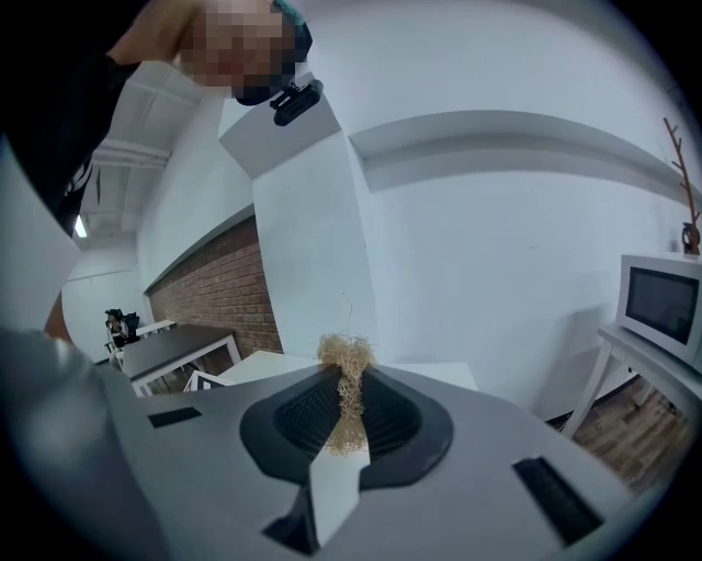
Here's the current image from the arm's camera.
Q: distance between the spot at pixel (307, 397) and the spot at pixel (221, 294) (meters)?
1.331 m.
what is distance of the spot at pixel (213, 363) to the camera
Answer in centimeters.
118.8 cm.
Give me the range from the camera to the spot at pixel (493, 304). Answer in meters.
0.486 m.
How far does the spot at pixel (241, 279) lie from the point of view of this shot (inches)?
35.5 in.
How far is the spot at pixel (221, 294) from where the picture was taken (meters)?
1.023 m.
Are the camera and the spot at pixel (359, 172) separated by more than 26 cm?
Yes.
